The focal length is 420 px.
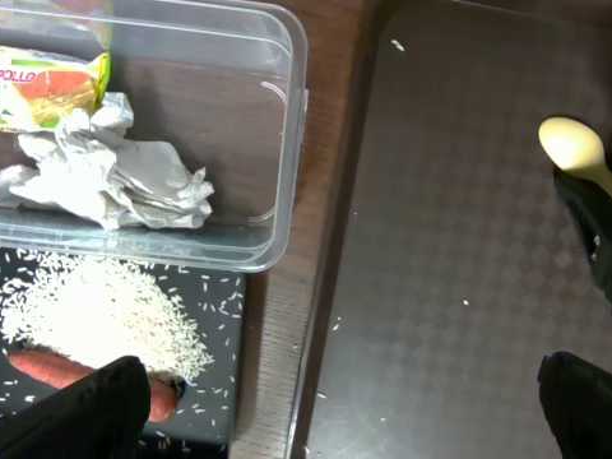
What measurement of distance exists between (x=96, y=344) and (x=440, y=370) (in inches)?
10.40

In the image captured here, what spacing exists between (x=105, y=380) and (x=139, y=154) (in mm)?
225

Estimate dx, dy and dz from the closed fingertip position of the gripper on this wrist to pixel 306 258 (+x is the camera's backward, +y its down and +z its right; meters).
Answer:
(-0.216, -0.012, -0.006)

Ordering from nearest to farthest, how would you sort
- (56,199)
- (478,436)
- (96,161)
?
(96,161), (56,199), (478,436)

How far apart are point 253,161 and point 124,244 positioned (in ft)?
0.338

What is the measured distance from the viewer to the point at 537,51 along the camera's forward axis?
280 millimetres

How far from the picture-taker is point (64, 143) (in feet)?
0.883

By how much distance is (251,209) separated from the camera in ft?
1.017

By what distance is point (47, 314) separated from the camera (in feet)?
1.087

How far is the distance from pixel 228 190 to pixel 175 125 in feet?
0.199

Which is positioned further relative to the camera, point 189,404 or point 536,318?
point 189,404

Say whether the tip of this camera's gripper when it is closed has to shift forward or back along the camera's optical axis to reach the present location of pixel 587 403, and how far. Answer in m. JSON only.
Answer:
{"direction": "back", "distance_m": 0.020}

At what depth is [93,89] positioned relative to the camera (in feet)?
0.970

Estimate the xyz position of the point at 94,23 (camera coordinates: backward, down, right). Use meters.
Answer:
(-0.293, -0.140, -0.143)

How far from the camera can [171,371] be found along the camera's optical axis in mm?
325

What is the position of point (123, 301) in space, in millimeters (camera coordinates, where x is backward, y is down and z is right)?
(-325, 55, -137)

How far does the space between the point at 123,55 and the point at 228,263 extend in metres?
0.170

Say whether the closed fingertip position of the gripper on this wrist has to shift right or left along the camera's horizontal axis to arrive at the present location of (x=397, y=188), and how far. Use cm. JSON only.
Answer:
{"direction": "right", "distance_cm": 6.0}

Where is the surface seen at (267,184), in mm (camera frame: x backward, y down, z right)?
(-307, -33, -28)

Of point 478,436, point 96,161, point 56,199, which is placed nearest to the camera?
point 96,161

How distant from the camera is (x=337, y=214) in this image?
305 mm

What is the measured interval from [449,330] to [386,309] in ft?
0.165

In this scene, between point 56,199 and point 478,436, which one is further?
point 478,436

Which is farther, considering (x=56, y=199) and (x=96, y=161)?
(x=56, y=199)

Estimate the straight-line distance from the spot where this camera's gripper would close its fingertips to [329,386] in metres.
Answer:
0.240

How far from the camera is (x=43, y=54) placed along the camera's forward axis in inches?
11.67

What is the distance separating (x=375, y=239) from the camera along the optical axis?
30.4 centimetres
